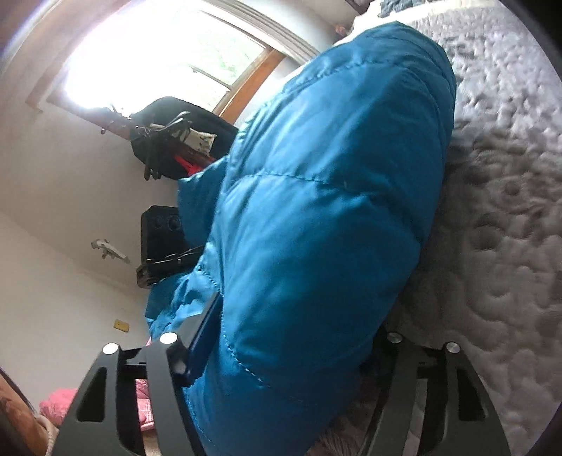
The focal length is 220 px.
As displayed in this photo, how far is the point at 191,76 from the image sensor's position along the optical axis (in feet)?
4.499

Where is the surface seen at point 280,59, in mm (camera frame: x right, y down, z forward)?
(0, -1768, 1592)

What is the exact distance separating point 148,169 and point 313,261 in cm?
132.8

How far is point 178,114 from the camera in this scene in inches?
42.57

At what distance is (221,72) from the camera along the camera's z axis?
58.57 inches

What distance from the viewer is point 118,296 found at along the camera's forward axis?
42.77 inches

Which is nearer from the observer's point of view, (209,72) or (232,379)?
(232,379)

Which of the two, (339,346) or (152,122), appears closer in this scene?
(339,346)

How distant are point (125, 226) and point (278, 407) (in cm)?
152.0

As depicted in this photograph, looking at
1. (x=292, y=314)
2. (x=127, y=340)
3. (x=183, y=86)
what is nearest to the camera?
(x=292, y=314)

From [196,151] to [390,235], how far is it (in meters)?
1.401

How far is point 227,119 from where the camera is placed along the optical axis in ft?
5.051

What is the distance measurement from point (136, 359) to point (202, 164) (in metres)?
1.395

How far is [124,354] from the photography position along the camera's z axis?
6.3 cm

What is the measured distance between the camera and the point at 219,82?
149.5 cm

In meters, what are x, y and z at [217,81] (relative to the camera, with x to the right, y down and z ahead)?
(-0.554, -1.393, 1.484)

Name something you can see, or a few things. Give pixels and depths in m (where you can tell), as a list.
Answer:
- bright window [158, 63]
- quilt [499, 210]
- black bag [173, 142]: 1.107 m

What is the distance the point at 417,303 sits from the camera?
0.384 feet
